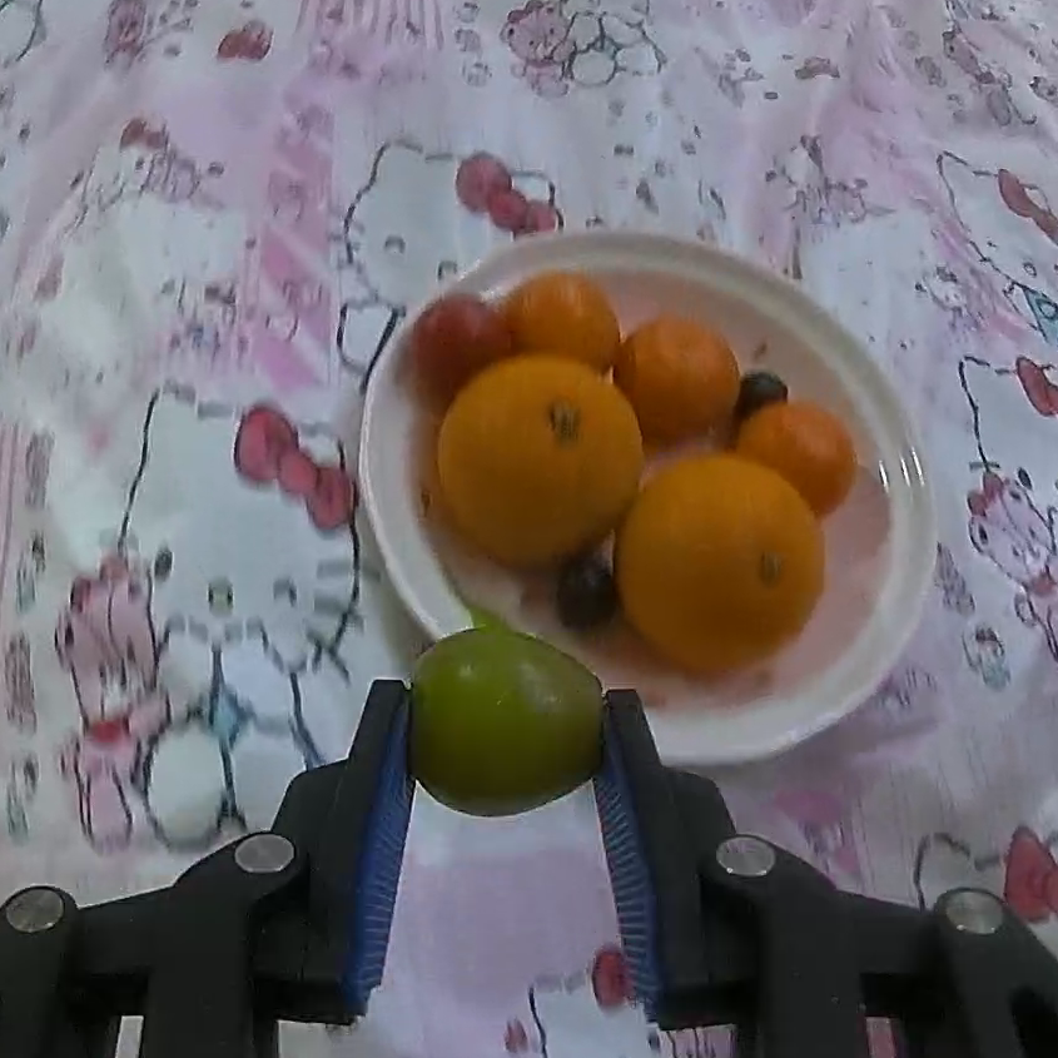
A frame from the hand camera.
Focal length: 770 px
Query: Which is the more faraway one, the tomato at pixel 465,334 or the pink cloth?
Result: the pink cloth
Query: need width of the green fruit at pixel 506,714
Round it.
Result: 1 inch
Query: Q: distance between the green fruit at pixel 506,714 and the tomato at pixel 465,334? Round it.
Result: 6 inches
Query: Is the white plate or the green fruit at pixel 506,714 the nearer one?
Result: the green fruit
